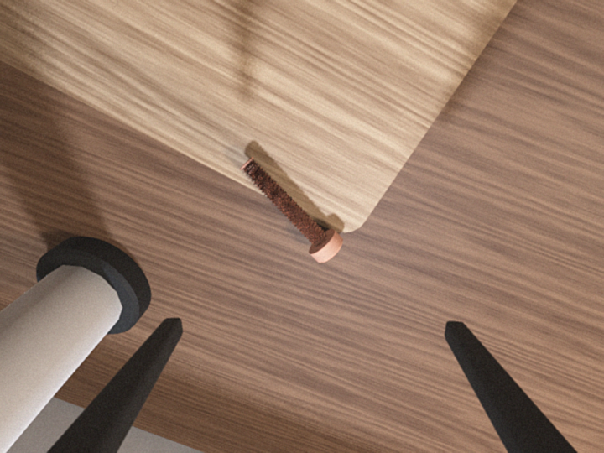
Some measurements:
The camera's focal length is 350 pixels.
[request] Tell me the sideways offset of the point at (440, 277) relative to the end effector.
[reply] It comes to 8.9 cm right.
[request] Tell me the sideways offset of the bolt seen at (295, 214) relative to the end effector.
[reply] It comes to 1.1 cm left.
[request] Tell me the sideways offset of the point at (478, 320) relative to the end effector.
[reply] It comes to 12.1 cm right.
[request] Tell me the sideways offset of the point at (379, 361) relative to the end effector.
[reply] It comes to 5.7 cm right.
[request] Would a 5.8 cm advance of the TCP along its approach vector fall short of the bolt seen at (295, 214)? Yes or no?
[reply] Yes.
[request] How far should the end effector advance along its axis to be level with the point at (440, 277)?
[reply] 10.7 cm in the pointing direction.
